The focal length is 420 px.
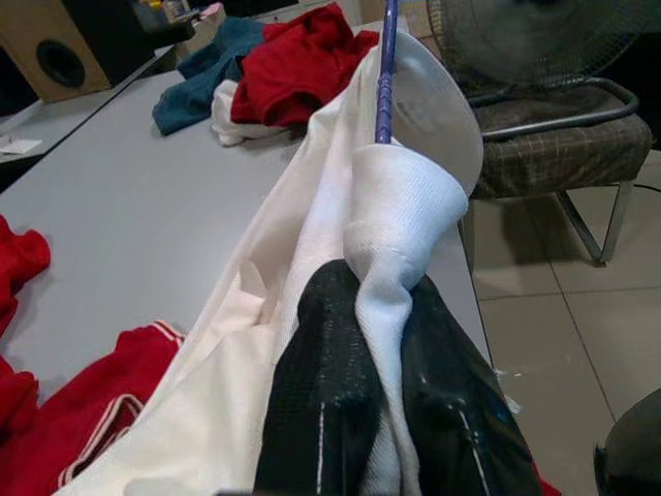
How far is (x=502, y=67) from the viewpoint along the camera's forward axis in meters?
1.004

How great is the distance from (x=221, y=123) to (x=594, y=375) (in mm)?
962

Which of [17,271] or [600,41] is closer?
[17,271]

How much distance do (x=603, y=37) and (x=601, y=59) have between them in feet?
0.195

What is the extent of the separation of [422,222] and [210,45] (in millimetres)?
873

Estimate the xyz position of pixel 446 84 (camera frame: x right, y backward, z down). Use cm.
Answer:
(4.1, -15.2, -6.0)

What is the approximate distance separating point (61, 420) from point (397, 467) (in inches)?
12.40

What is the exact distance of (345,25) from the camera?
674mm

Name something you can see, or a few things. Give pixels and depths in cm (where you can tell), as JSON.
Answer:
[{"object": "plaid seat", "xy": [558, 144], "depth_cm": 92.5}, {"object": "grey bench", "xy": [125, 206]}, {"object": "wooden speaker", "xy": [53, 53], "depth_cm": 102.8}, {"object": "blue hanger", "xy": [386, 73]}, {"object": "fan", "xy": [527, 42], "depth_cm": 94.7}, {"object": "teal cloth", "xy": [201, 73]}]

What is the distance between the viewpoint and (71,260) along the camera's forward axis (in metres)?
0.487

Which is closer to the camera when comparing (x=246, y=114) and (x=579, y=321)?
(x=246, y=114)

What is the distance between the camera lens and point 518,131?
37.49 inches

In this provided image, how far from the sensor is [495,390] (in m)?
0.060

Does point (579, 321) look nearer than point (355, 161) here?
No

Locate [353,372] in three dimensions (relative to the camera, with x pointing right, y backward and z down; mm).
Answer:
(3, -57, 17)

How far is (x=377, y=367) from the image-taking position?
60mm

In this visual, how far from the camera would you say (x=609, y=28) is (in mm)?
1001

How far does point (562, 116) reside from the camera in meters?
0.972
